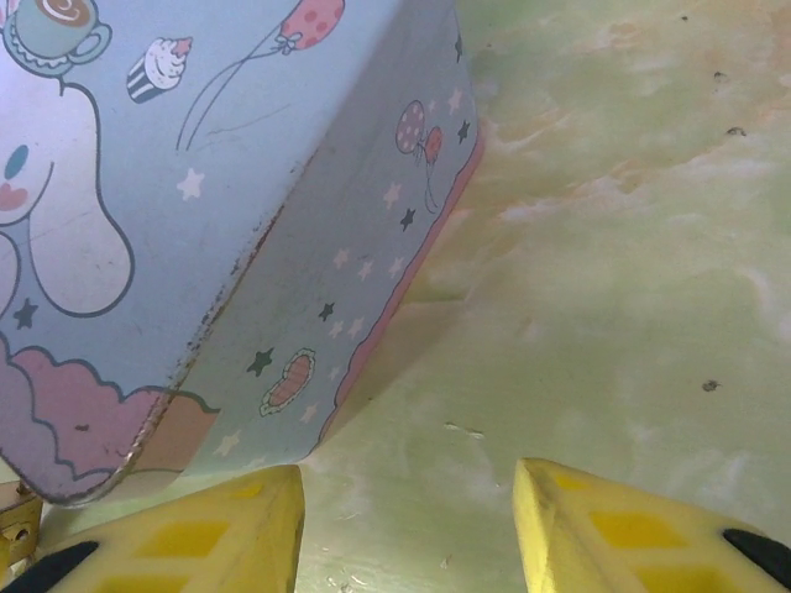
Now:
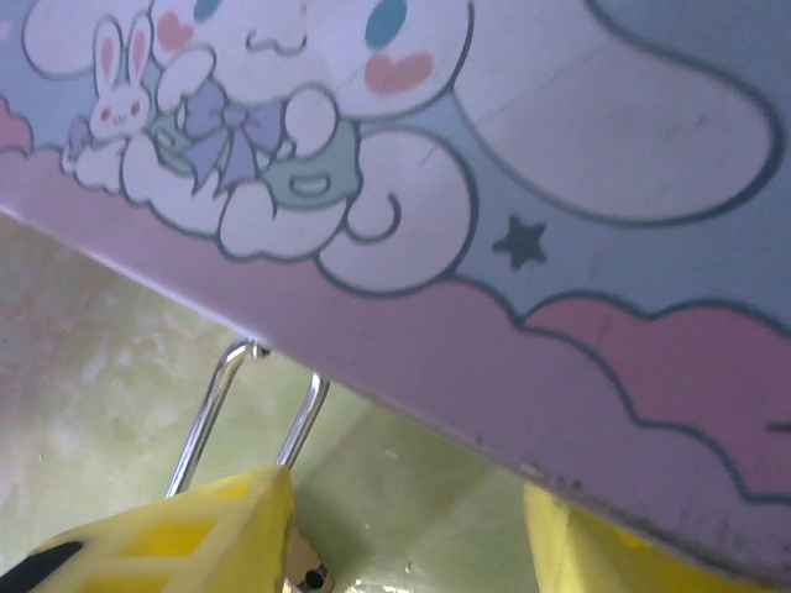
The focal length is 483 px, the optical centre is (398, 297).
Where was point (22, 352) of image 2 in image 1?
out of view
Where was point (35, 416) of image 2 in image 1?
out of view
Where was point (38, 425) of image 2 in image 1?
out of view
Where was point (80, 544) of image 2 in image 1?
on the gripper
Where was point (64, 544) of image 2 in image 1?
on the gripper
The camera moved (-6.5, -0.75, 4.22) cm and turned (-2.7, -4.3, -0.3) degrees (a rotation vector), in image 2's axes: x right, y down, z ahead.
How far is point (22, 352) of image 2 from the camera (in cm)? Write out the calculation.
In image 1: out of view, so can't triangulate
Depth by eye ≈ 18.9 cm
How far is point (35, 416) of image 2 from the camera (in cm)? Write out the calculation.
In image 1: out of view, so can't triangulate
Depth by eye ≈ 17.9 cm
